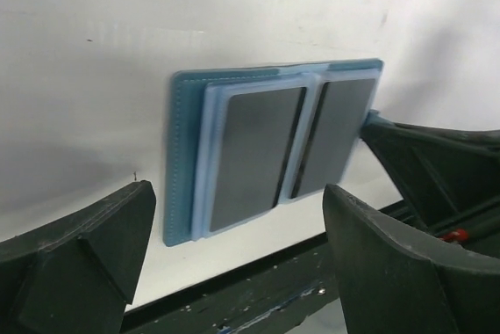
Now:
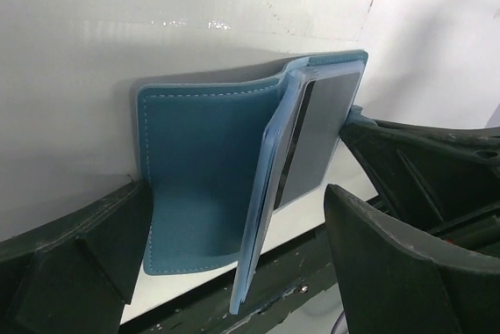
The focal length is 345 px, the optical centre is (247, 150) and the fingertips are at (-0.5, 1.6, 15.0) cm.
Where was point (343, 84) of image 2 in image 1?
[359, 88]
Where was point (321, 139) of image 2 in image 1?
[339, 137]
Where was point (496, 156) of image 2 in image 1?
out of view
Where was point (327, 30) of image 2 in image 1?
[345, 41]
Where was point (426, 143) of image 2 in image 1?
[439, 140]
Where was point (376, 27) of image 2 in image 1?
[390, 40]
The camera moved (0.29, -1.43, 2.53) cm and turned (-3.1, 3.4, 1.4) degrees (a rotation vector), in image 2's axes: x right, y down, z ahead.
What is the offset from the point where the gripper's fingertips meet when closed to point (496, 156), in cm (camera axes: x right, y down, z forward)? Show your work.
Match in image 1: out of view, so can't triangulate
Estimated depth ~ 17.9 cm
Right of the camera ~ 13.1 cm
Down from the camera ~ 0.3 cm
From the fingertips = (right, down, depth) - fingertips = (13.1, 0.3, 17.9) - (-0.5, 1.6, 15.0) = (13.6, -1.3, 2.9) cm
Between the fingers? no
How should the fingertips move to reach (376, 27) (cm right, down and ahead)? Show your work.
Match in image 1: (390, 40)
Lens distortion: small
With the camera's turn undone = (390, 40) rotated by (3.1, -3.4, -1.4) degrees = (366, 19)
Shift in x = 366 - 376 = -10 px
Pixels from centre = 366 - 247 = 119 px
Depth = (focal length * move right - pixels from centre * move ahead) / shift = (345 * 0.29 - 119 * 2.53) / (-10) = (100.05 - 301.07) / (-10) = -201.02 / (-10) = 20.1 cm
Right of the camera = (x - centre x) * depth / focal length = (376 - 247) * 20.1 / 345 = 7.5 cm
Down from the camera = (y - centre y) * depth / focal length = (27 - 150) * 20.1 / 345 = -7.2 cm
From the fingertips = (right, down, depth) - fingertips = (7.5, -7.2, 20.1) - (-0.5, 1.6, 15.0) = (8.0, -8.8, 5.1) cm
Between the fingers? no
